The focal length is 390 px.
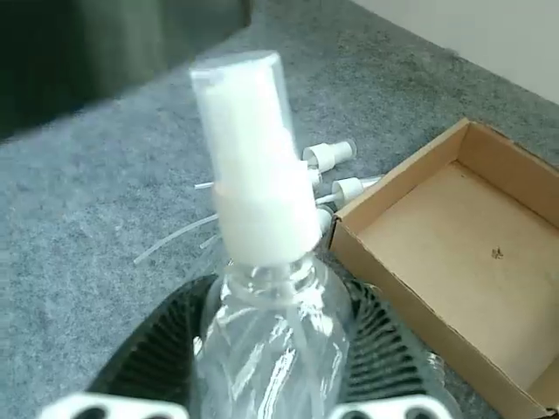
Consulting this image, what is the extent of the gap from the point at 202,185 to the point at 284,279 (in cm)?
22.0

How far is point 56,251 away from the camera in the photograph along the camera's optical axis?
0.268 meters

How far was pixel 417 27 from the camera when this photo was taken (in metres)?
0.457

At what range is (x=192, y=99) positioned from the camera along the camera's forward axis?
0.369m

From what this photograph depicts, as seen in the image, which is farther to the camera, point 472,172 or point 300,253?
point 472,172

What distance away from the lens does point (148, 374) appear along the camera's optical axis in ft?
0.270

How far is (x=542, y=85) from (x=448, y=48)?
0.348 feet

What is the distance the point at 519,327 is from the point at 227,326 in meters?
0.223

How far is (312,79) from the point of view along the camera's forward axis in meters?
0.397

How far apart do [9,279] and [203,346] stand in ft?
0.729

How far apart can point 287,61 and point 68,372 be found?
1.101ft

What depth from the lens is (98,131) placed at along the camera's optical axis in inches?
13.34

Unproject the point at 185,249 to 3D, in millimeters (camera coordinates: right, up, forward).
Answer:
(-72, -27, 274)

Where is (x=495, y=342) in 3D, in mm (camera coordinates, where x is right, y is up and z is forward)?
(127, -82, 243)

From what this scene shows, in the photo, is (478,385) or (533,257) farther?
(533,257)

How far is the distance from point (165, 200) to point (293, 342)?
0.221 m

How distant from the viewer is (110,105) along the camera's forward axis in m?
0.359

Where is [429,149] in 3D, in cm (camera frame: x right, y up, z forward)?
(10.1, 4.4, 28.6)

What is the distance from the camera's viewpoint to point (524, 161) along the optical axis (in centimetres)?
29.3

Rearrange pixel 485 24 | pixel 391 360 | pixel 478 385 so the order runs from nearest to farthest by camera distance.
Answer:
1. pixel 391 360
2. pixel 478 385
3. pixel 485 24

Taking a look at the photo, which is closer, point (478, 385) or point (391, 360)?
point (391, 360)

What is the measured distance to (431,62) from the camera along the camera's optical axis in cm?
42.7

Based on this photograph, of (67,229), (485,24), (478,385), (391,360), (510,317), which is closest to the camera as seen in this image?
(391,360)
